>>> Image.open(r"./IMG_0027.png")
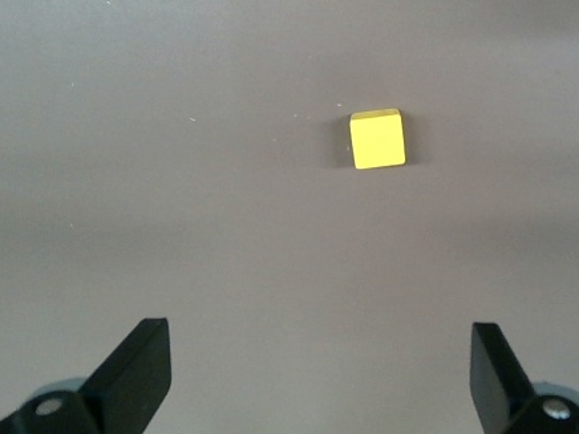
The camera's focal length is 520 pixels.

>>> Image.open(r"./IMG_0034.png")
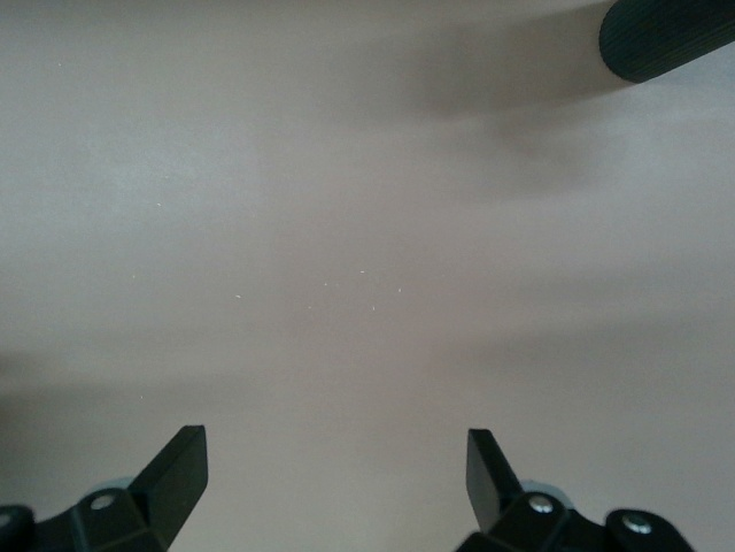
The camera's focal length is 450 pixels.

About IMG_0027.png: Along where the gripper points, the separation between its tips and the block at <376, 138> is 32.0 cm.
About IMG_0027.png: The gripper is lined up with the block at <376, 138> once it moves 3.0 cm to the right and 3.2 cm up.
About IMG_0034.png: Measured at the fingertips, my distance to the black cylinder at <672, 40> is 43.1 cm.
